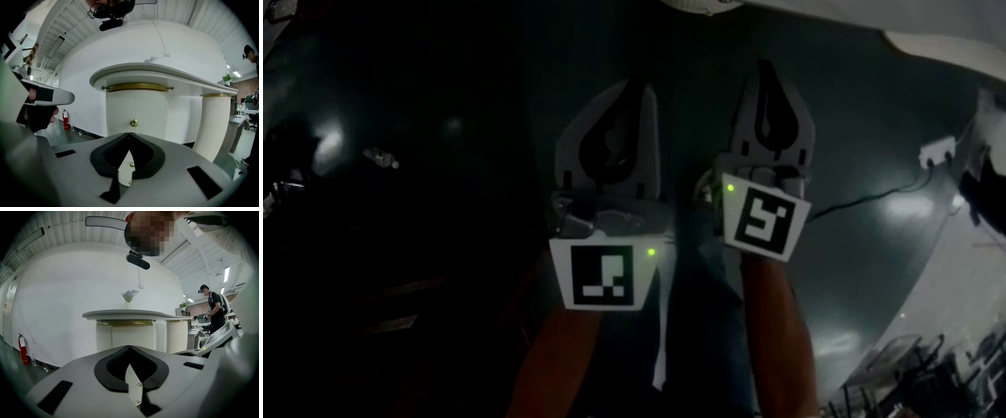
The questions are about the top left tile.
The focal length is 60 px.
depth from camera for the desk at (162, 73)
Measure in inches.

About 6.0in.

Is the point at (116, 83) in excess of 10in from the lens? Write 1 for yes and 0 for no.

0

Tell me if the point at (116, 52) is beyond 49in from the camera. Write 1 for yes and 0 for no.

0

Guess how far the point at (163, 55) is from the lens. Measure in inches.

About 26.3in.

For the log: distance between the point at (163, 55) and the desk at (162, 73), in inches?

About 33.3in.

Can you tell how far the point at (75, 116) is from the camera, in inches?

About 40.9in.

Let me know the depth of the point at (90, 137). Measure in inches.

About 34.9in.

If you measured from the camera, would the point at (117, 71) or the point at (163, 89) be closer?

The point at (117, 71).

